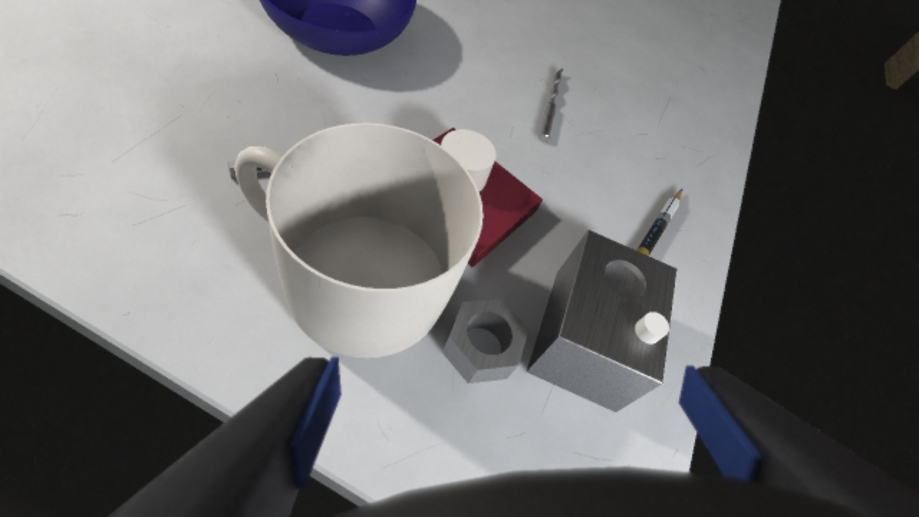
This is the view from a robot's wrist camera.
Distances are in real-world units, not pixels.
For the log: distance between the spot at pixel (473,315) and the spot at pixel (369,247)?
7.5 cm

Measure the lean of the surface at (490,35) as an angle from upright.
90 degrees

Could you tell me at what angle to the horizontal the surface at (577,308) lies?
0 degrees

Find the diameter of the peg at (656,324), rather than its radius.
1.3 cm

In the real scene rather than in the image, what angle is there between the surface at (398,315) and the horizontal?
89 degrees

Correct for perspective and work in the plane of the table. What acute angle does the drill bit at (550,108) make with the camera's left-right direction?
75 degrees

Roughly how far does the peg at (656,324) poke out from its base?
0.9 cm

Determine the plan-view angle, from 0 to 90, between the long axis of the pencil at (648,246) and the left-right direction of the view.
54 degrees

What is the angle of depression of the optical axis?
54 degrees

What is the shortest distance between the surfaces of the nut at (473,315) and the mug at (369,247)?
0.7 cm

